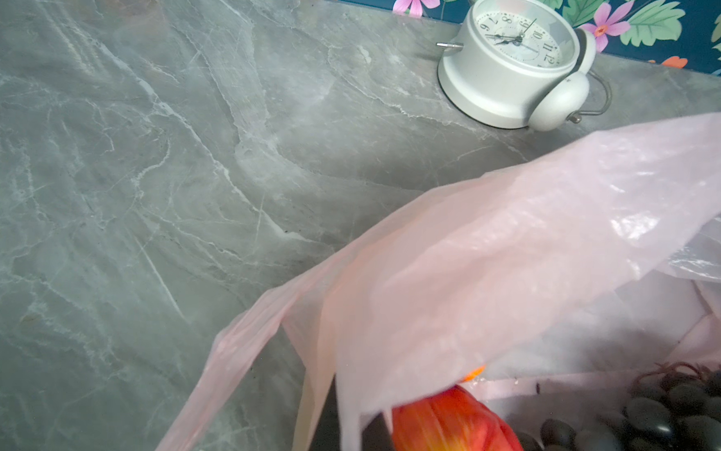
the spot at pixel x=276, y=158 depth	220 millimetres.
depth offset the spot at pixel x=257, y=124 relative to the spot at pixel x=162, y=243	50 millimetres.
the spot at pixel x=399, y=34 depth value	310 millimetres.
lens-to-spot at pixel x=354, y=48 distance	289 millimetres.
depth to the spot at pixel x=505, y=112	258 millimetres.
